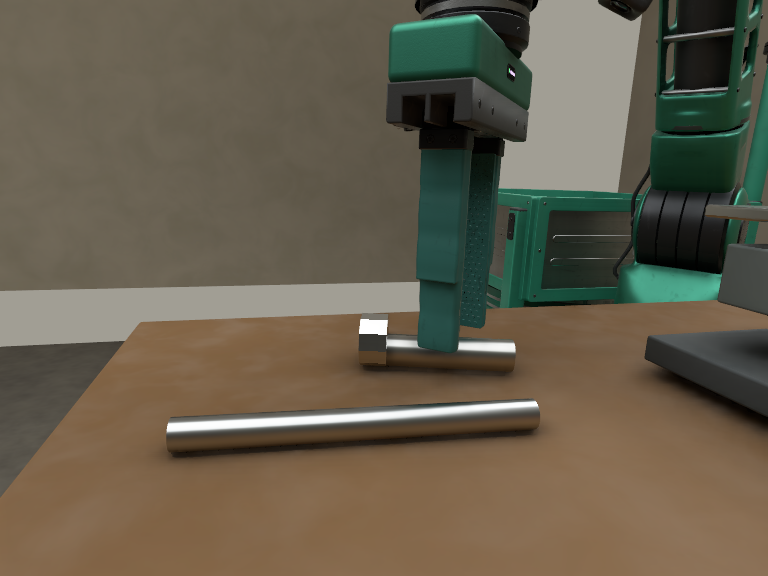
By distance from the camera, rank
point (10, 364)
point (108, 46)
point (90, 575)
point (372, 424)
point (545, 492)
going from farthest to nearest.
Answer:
point (108, 46) > point (10, 364) > point (372, 424) > point (545, 492) > point (90, 575)

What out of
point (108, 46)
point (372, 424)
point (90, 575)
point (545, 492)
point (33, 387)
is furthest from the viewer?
point (108, 46)

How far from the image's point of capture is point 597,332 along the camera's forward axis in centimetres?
42.7

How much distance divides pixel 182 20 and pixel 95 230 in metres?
1.89

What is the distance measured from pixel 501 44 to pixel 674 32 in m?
0.48

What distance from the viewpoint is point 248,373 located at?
31.4 cm

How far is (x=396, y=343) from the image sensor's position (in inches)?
12.81

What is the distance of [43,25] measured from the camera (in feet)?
12.22

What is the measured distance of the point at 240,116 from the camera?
13.813 feet

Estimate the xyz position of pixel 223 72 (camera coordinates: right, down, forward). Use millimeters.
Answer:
(-1366, -1834, 4102)

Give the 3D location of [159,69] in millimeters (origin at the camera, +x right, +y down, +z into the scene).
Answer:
(-1854, -1805, 3980)

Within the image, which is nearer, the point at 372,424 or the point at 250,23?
the point at 372,424

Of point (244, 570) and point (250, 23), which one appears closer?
point (244, 570)

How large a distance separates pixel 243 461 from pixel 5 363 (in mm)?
3059

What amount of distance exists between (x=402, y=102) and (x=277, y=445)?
17.9 cm

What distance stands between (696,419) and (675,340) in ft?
0.22

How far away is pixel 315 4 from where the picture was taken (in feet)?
13.66

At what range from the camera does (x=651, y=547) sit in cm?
17.3

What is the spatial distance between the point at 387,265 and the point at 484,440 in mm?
4615

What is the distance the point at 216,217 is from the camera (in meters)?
4.34

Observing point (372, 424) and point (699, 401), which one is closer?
point (372, 424)

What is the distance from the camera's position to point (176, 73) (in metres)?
4.02

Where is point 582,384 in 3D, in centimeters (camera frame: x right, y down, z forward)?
(12.9, 6.3, 31.4)
